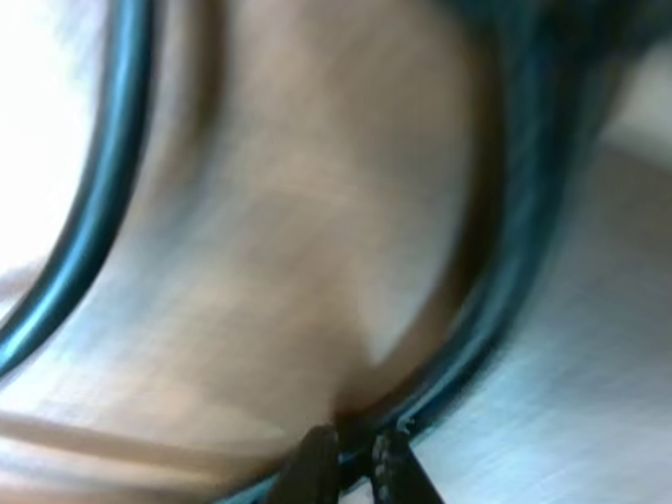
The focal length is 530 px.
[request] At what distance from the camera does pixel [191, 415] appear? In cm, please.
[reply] Around 9.7 centimeters
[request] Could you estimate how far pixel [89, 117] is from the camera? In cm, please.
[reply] Around 7.0 centimeters
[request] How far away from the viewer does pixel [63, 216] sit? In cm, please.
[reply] Around 7.6 centimeters
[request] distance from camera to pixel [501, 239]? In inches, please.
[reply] Around 3.3 inches
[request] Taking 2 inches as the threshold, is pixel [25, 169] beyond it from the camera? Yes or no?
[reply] Yes
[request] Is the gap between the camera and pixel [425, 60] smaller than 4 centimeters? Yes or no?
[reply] No
